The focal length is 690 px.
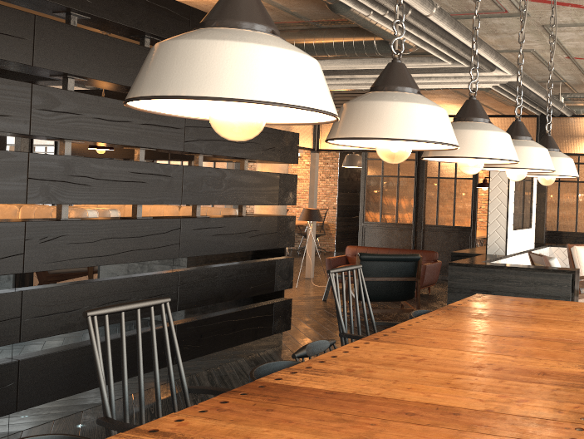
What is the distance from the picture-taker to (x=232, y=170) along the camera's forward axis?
231 inches

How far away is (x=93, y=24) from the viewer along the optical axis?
16.2ft

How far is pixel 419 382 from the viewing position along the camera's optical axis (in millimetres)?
2338

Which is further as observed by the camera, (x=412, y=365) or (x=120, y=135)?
(x=120, y=135)

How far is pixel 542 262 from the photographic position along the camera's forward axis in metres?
6.32

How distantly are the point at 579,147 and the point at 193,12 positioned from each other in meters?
6.34

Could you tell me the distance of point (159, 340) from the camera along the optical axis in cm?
533

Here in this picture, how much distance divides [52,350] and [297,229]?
13.2 metres

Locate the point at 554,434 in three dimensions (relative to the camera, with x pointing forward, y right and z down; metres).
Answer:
(1.78, 0.70, 0.59)

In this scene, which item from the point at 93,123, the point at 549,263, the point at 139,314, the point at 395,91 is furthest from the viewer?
the point at 549,263

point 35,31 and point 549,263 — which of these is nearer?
point 35,31

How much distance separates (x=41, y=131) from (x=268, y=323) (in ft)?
8.91

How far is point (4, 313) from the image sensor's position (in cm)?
434

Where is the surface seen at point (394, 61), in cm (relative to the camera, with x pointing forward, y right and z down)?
(185, 27, -42)

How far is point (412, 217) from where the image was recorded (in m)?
12.1

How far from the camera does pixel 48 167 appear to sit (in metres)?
4.50

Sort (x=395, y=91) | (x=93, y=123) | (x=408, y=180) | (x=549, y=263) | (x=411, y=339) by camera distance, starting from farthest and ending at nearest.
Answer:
(x=408, y=180)
(x=549, y=263)
(x=93, y=123)
(x=411, y=339)
(x=395, y=91)

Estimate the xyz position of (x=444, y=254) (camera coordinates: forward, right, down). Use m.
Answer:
(11.76, 2.60, 0.61)

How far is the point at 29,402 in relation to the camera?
4.51m

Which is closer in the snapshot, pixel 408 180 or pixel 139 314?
pixel 139 314

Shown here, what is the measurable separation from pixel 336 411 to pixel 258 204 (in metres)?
4.21

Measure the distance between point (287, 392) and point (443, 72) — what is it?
527cm

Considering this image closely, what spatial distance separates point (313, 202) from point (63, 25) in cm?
759
